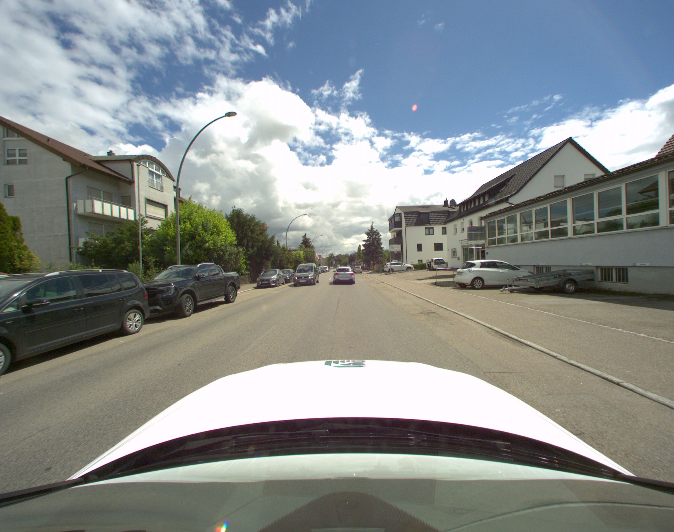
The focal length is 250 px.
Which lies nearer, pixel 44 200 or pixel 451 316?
pixel 451 316

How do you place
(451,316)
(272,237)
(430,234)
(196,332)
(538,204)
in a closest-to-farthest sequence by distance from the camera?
(196,332)
(451,316)
(538,204)
(272,237)
(430,234)

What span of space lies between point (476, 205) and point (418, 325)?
101ft

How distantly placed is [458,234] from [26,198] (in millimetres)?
42095

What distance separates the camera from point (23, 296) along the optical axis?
4.24 meters

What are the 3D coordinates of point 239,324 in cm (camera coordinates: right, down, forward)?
(-276, 161, 681)

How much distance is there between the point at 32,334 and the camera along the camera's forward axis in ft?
14.2

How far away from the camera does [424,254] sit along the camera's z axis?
145ft

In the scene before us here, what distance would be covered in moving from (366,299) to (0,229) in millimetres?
18999

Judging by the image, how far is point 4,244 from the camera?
42.2ft

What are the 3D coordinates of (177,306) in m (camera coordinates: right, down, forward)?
(-5.34, 1.35, 8.20)

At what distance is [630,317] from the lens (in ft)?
18.9

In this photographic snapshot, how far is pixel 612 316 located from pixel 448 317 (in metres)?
3.56

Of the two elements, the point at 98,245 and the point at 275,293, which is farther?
the point at 98,245

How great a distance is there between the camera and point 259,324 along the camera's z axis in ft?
22.4

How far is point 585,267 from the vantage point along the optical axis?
1134 centimetres

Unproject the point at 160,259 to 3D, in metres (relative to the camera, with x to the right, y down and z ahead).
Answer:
(-13.20, -0.38, 18.32)

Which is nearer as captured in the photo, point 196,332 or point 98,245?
point 196,332

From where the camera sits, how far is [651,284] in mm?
8933

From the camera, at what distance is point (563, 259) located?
12.4 meters

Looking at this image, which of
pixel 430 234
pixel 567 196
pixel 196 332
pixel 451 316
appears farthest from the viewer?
pixel 430 234

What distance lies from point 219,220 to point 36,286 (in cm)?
1640

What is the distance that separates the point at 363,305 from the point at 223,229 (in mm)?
14326
